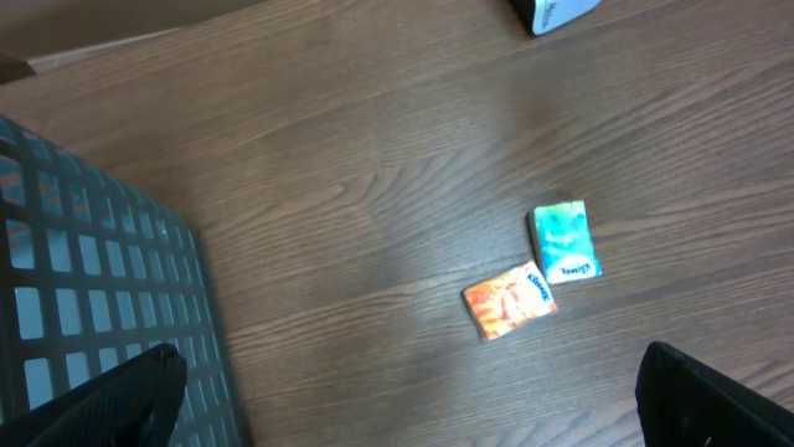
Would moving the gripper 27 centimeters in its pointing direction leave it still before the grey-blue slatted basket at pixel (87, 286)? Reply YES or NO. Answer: NO
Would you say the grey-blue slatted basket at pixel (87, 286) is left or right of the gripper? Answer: Left
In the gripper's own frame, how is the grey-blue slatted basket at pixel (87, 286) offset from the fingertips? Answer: 18.5 centimeters to the left, 6.6 centimeters down and 12.6 centimeters forward
